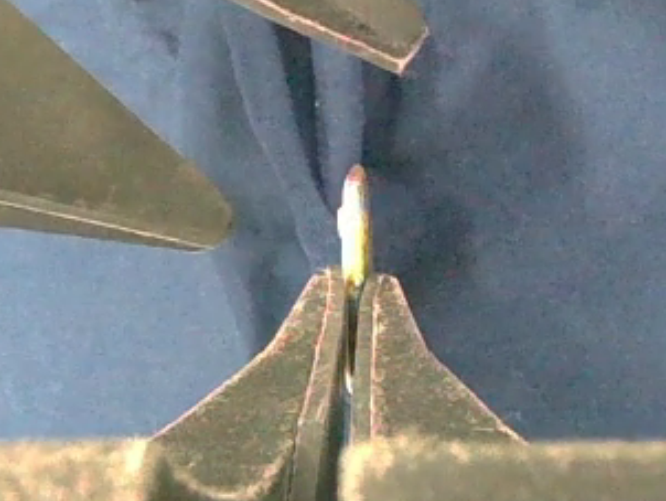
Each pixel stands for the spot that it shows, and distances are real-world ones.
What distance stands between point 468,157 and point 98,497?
188 mm

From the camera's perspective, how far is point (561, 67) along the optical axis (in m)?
0.201

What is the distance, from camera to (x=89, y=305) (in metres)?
0.318

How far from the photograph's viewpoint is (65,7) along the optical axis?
0.309m

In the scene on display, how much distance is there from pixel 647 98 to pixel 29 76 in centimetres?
13.3

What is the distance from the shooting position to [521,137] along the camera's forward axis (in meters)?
0.209

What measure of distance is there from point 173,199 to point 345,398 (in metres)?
0.077

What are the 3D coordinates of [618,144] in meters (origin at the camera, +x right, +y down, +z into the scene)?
(0.068, -0.025, 0.199)

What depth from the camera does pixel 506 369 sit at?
0.717 feet

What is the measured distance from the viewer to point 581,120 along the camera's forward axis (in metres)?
0.202

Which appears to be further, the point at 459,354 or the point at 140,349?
the point at 140,349

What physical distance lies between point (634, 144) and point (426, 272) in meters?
0.061

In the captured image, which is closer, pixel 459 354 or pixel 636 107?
pixel 636 107

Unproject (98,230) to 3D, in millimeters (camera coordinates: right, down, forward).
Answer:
(-41, -4, 154)

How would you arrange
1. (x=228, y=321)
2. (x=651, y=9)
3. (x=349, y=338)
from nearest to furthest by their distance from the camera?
(x=349, y=338) → (x=651, y=9) → (x=228, y=321)

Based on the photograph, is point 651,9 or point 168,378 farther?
point 168,378

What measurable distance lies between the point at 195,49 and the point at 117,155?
0.098 meters

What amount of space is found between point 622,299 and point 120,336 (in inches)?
7.08

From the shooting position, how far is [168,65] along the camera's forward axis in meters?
0.283

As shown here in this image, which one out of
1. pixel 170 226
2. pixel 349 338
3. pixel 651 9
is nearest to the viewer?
pixel 349 338

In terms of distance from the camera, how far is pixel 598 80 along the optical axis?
198mm

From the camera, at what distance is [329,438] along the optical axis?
0.277 ft

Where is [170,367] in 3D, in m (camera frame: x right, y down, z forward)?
(-0.054, 0.039, 0.300)
